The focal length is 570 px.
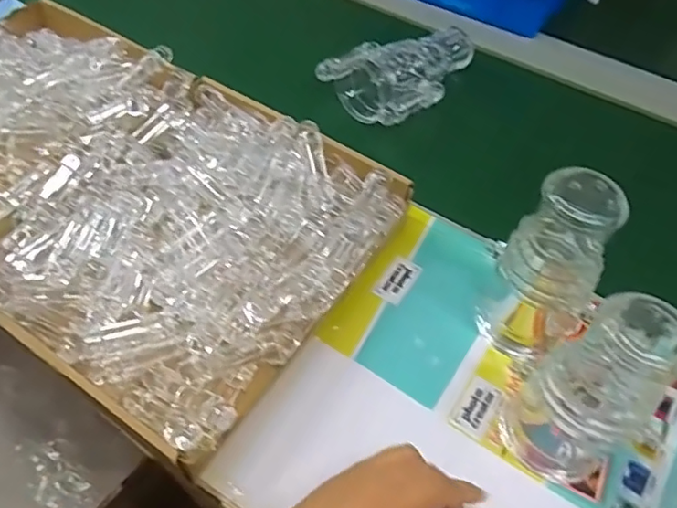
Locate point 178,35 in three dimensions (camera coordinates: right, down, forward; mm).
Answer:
(-313, -428, 1118)

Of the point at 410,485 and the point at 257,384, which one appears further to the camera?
the point at 257,384

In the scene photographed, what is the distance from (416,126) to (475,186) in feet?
0.393

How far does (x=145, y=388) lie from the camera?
449 mm

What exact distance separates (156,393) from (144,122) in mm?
269

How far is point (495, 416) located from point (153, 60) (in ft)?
1.654

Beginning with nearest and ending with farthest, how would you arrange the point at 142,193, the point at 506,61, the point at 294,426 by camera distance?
the point at 294,426, the point at 142,193, the point at 506,61

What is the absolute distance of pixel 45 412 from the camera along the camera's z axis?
0.687 m

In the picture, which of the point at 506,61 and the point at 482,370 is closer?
the point at 482,370

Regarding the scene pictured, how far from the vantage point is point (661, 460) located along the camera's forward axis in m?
0.443

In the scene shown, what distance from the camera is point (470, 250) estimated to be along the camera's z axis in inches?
22.12

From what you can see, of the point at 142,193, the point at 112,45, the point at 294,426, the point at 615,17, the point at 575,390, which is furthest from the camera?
the point at 615,17

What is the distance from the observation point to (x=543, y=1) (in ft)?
2.517

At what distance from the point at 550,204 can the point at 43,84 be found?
0.523 m

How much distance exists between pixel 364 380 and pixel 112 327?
208 mm

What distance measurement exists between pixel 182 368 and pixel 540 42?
2.130ft

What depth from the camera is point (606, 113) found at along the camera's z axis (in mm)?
723

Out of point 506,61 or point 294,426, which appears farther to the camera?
point 506,61

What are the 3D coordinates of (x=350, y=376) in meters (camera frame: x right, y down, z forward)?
(0.010, 0.105, 0.486)

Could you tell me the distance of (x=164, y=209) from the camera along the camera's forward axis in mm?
513

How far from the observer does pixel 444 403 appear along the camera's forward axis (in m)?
0.470

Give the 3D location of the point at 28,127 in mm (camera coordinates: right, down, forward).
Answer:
(-335, -137, 618)

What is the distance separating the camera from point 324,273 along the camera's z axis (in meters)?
0.473
